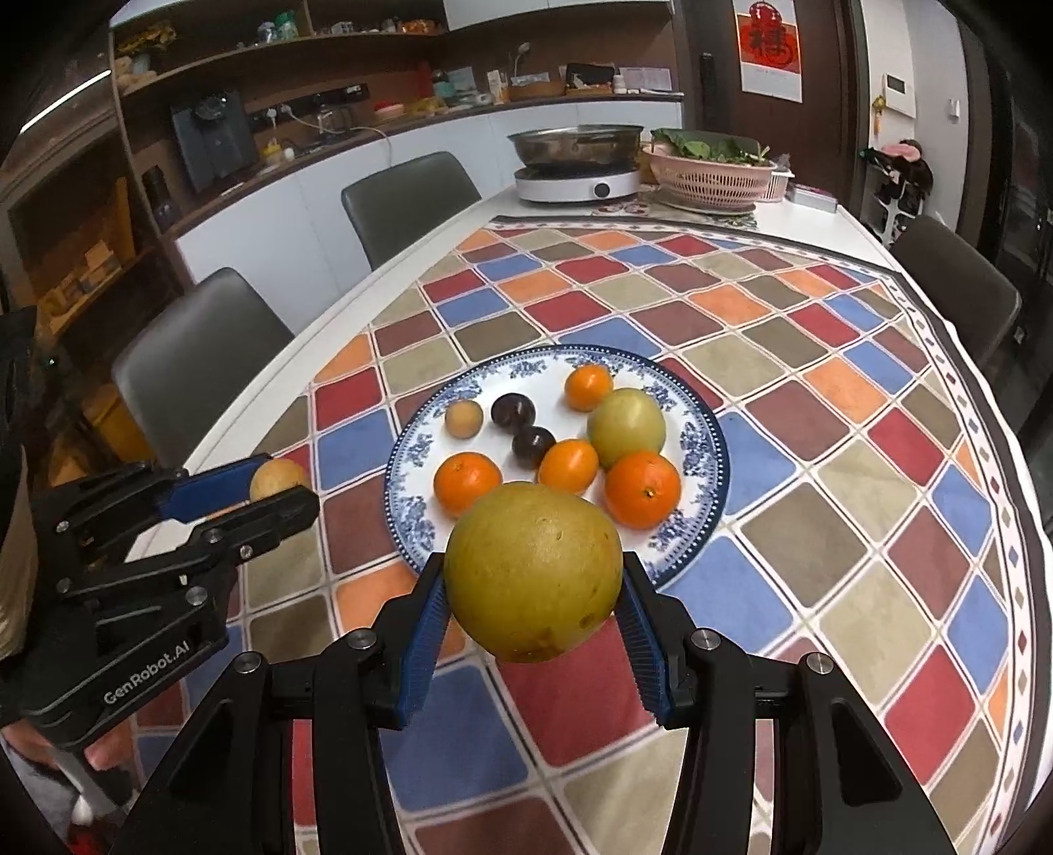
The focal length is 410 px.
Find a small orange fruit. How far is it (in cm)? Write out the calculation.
Position in the image: (642, 488)
Opposite edges: (615, 464), (667, 516)
Size in the image = √((667 - 615)² + (516 - 464)²) = 74 px
Actual size ≈ 3.8 cm
Depth = focal length × actual size / size in the image = 410 × 3.8 / 74 = 21.1 cm
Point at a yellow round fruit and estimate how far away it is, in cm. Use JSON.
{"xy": [532, 571], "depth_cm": 9.2}
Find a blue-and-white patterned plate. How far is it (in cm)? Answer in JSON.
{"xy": [535, 372], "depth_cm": 31.0}
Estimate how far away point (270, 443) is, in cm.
32.1
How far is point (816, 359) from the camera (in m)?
0.29
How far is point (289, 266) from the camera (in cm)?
84.1
